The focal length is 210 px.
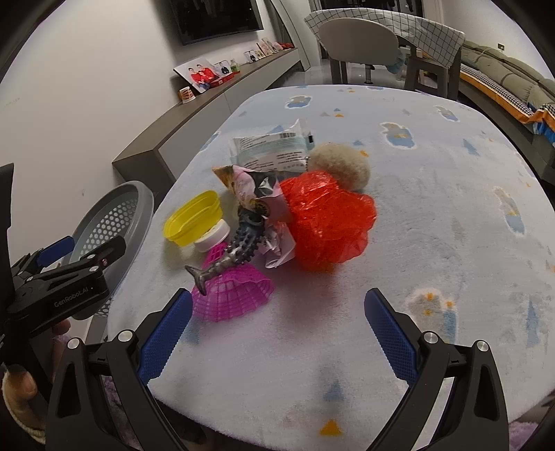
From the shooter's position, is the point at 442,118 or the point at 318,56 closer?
the point at 442,118

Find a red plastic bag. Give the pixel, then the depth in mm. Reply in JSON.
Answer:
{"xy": [325, 222], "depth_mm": 118}

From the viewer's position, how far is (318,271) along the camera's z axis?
0.18m

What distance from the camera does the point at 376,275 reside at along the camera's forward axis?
0.536 ft

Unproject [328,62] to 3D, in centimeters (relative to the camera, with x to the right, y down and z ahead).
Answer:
(85.4, -299.2, 266.6)

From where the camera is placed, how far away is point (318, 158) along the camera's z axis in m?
0.18

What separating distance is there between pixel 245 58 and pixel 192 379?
2.07 m

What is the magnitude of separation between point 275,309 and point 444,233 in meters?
0.18

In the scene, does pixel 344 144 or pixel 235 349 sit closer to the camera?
pixel 235 349

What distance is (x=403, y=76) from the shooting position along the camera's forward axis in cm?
176.1

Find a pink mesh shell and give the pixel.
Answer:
[232, 295]

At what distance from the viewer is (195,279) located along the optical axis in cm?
13.3

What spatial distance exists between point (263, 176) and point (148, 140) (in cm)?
77.0

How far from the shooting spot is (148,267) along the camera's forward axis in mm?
215

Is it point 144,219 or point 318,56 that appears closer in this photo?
point 144,219

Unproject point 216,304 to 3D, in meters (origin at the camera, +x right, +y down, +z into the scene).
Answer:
(-0.052, 0.056, 0.168)

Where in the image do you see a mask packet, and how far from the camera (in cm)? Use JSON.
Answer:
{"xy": [270, 149], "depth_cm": 23.4}

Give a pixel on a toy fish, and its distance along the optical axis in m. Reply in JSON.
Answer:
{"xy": [229, 257], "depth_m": 0.146}

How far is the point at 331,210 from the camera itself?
0.12 m

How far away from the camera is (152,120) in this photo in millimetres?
818

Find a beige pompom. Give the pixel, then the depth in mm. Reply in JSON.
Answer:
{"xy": [339, 162], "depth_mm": 173}

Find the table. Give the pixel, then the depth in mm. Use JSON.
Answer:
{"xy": [433, 226], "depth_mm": 175}

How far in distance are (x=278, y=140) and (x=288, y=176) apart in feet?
0.15
